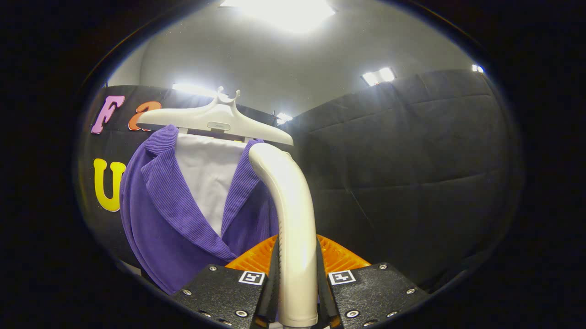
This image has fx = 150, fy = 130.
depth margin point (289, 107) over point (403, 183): 99.1 inches.
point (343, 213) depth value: 25.5 inches.
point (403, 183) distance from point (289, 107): 120.1 inches.
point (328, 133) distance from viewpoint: 31.2 inches.
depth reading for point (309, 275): 3.2 inches.
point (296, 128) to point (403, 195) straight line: 31.7 inches.
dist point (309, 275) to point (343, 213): 24.3 inches.
